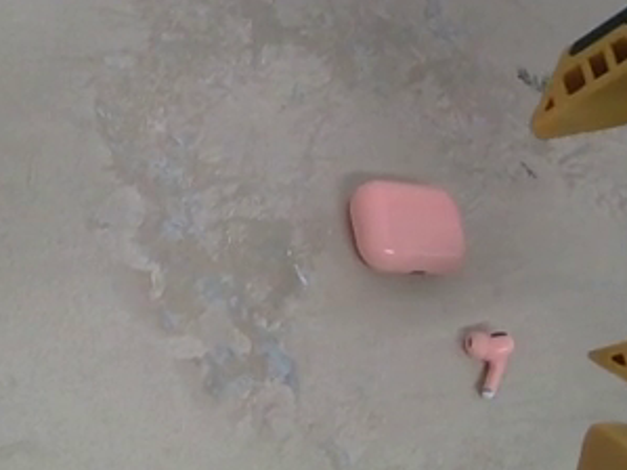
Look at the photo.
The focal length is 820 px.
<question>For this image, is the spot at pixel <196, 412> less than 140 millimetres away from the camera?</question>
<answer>No</answer>
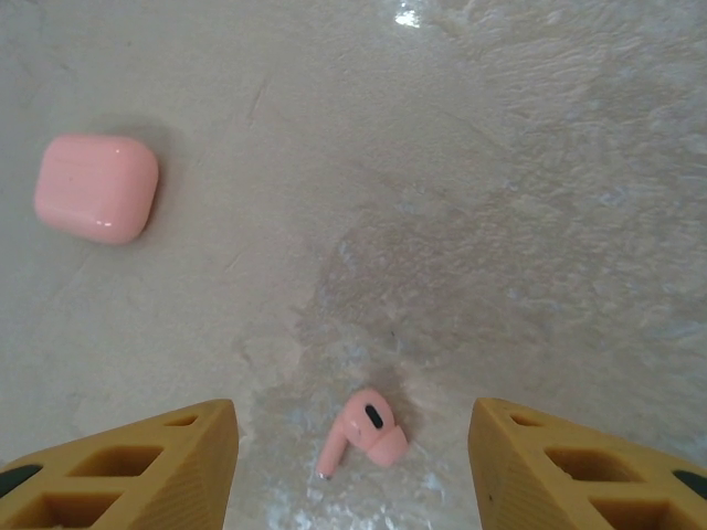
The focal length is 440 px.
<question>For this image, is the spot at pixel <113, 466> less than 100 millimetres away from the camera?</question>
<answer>Yes</answer>
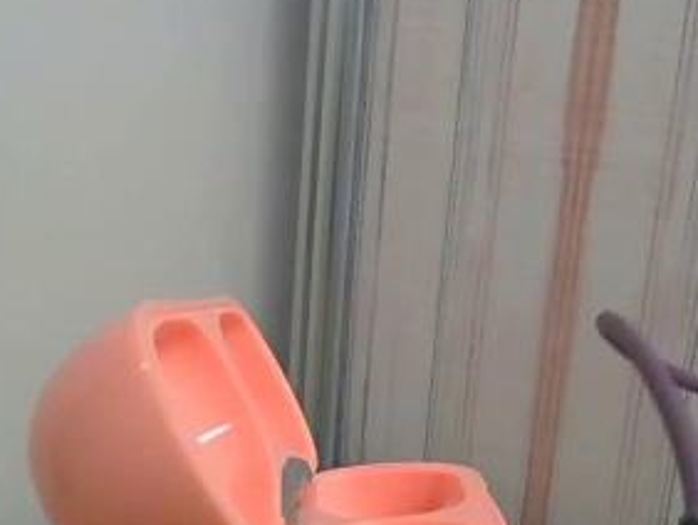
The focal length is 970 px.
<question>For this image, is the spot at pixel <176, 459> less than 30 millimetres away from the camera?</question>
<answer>No</answer>
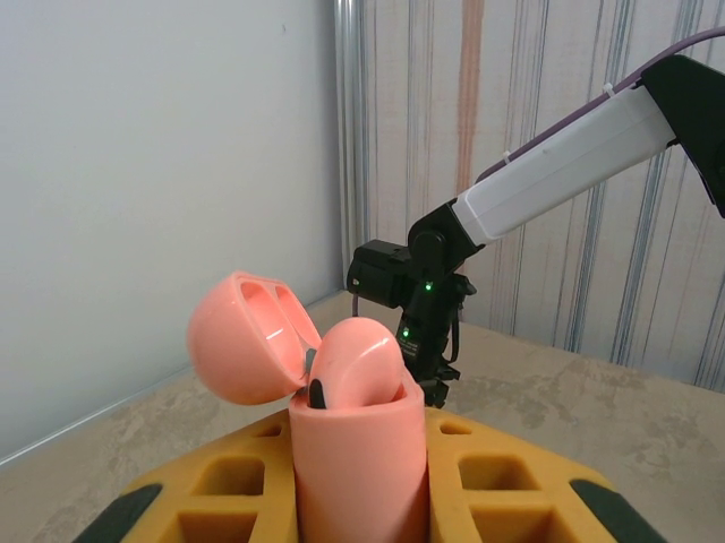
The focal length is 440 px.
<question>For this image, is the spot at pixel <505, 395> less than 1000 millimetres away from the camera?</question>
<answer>Yes</answer>
